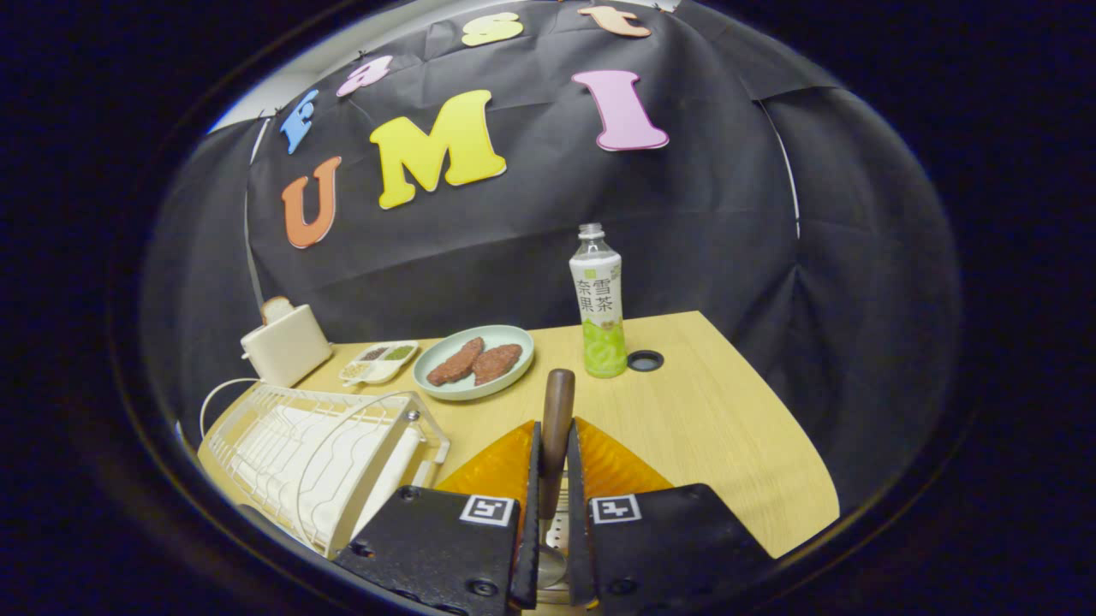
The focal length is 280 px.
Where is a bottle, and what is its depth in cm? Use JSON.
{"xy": [599, 304], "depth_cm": 31.5}
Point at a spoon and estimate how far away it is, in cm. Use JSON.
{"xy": [556, 419], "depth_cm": 12.4}
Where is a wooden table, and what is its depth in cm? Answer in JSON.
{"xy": [728, 428], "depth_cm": 22.9}
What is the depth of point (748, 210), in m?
0.478
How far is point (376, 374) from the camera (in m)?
0.428
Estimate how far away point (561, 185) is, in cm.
50.9
